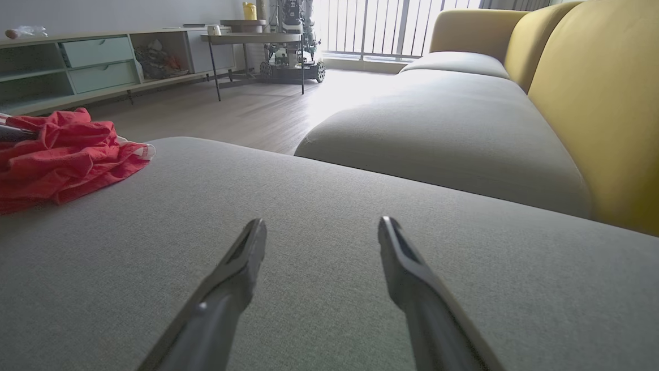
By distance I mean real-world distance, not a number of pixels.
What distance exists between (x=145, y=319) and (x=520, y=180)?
53.8 cm

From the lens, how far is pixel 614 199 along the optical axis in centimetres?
44.5

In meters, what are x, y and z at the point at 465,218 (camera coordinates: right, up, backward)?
(0.134, -0.033, -0.284)

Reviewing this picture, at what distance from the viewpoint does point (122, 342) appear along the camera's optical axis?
0.547 ft

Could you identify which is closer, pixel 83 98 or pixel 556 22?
pixel 556 22

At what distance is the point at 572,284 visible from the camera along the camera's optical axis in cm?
21.5

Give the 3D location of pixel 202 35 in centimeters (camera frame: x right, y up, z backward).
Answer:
(-95.6, 112.9, -203.5)

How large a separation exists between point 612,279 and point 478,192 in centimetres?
27.7

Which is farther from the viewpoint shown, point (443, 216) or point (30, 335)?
point (443, 216)

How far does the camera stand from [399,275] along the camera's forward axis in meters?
0.082

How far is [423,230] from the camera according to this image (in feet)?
0.870

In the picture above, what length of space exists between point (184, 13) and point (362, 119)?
2.599m

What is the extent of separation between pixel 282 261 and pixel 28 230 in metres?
0.268

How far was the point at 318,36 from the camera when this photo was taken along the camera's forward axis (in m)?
2.974

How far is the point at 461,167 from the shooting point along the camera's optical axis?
0.503 metres

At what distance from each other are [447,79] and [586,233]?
0.951 meters

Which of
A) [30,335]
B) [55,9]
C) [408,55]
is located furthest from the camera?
[408,55]

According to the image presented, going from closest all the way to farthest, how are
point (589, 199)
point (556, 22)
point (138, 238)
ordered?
point (138, 238), point (589, 199), point (556, 22)

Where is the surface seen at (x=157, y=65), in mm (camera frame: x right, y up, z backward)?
(-1383, 966, -2152)

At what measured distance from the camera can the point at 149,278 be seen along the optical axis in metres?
0.209

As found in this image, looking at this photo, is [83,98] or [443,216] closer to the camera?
[443,216]

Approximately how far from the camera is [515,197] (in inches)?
18.66

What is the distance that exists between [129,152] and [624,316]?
519mm
